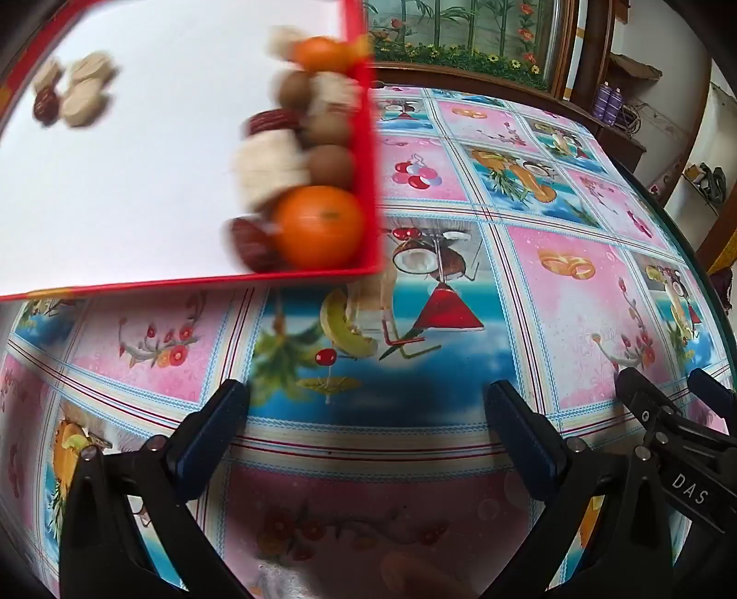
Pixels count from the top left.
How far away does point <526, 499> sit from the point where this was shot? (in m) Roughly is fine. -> about 0.08 m
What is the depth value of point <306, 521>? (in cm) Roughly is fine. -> about 8 cm
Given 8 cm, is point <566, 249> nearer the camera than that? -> no
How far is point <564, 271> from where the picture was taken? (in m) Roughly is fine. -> about 0.15 m
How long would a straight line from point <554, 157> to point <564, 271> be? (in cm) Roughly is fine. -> about 23 cm
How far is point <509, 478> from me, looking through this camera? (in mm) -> about 88 mm
